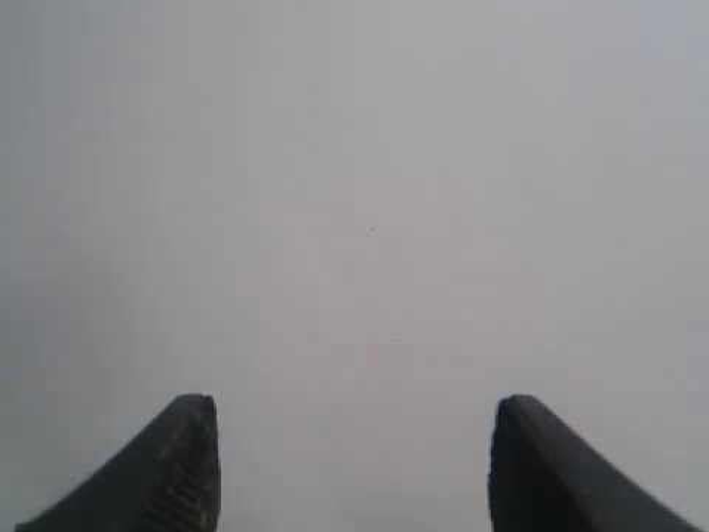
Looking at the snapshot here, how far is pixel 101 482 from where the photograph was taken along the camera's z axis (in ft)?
0.290

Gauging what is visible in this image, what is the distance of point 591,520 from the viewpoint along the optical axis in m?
0.081

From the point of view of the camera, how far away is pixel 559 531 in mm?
89

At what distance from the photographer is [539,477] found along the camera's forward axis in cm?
9.6

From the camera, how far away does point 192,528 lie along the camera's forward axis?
4.04 inches

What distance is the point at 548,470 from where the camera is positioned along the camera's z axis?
0.093 m

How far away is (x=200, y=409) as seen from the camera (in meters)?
0.109
